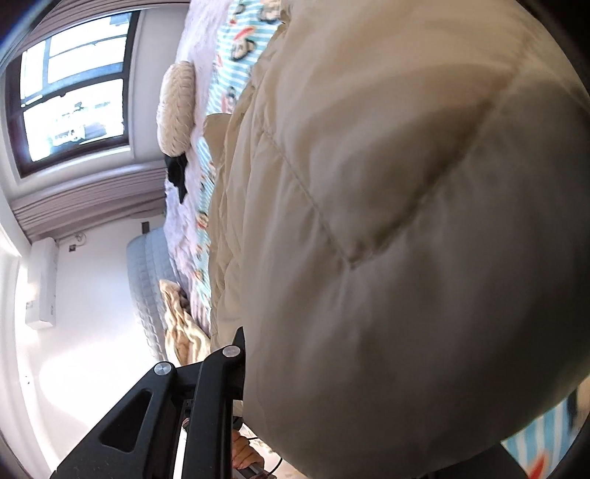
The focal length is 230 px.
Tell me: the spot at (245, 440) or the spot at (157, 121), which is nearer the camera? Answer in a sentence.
Of the two, the spot at (245, 440) and the spot at (157, 121), the one nearest the camera is the spot at (245, 440).
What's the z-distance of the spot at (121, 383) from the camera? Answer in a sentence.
Seen from the camera, the spot at (121, 383) lies at a depth of 1.193 m.
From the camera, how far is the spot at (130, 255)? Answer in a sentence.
In camera coordinates, the spot at (130, 255) has a depth of 1.588 m.
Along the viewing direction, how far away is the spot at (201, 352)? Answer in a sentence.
Measured from the camera, the spot at (201, 352) is 0.952 m away.
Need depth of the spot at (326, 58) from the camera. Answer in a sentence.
The range from the camera to the spot at (326, 58) is 0.064 m.
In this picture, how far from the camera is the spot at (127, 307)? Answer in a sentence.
The spot at (127, 307) lies at roughly 1.550 m from the camera.
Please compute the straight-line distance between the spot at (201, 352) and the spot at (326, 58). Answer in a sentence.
The Euclidean distance from the spot at (201, 352) to the spot at (326, 58) measures 1.133 m.
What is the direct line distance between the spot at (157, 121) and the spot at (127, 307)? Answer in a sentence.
distance from the spot at (157, 121) to the spot at (127, 307) is roughly 1.648 m
